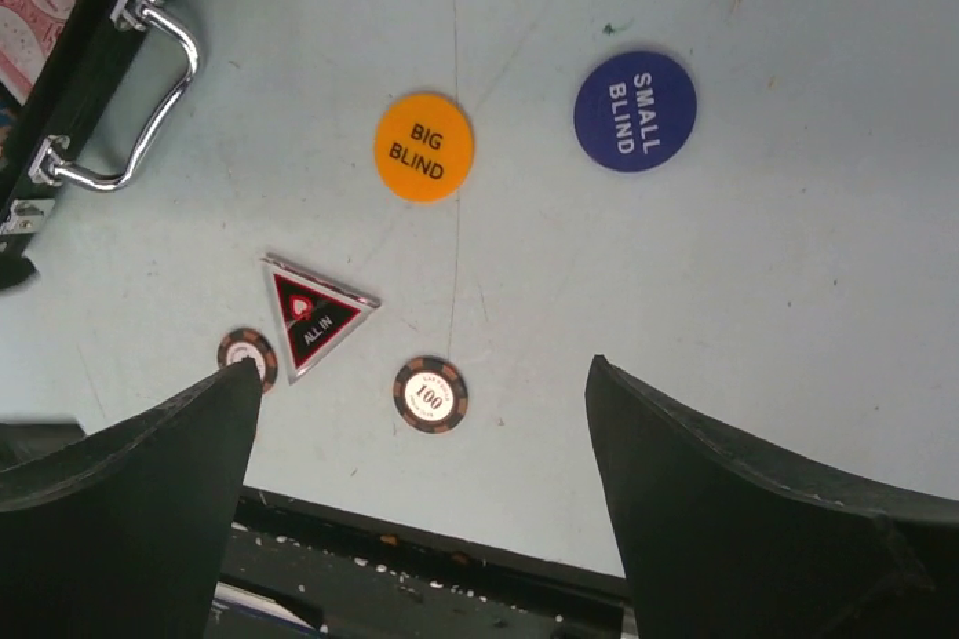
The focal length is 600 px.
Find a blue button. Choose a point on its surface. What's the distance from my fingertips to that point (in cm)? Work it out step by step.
Where the fingertips would meet: at (420, 376), depth ≈ 14.9 cm
Blue button: at (634, 110), depth ≈ 24.1 cm
Forward = object depth − fingertip depth = 24.1 − 14.9 = 9.2 cm
Right of the fingertips ≈ 8.6 cm
Down from the fingertips ≈ -9.8 cm
Straight-line distance = √(forward² + right² + down²) = √(9.2² + 8.6² + (-9.8)²) = 16.0 cm
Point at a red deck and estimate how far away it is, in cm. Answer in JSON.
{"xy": [24, 19], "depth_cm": 31.4}
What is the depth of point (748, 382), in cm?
25.0
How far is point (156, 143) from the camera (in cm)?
33.2
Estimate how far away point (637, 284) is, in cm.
25.8
